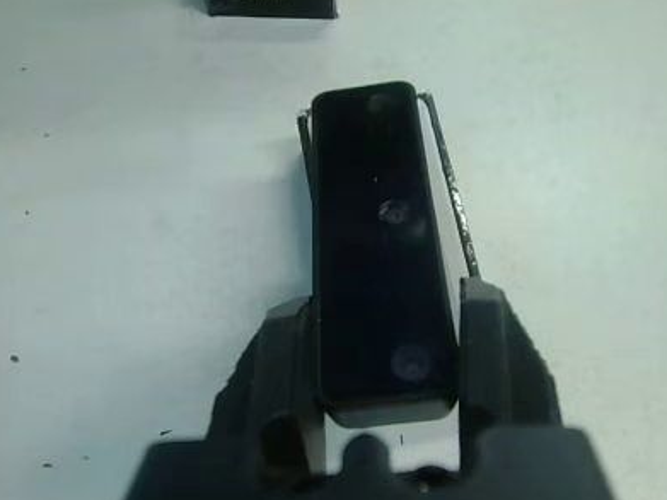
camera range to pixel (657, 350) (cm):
16.9
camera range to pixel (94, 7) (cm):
24.1
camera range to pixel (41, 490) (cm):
16.1
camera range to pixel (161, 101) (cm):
22.0
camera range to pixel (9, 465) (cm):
16.5
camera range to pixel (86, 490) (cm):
16.0
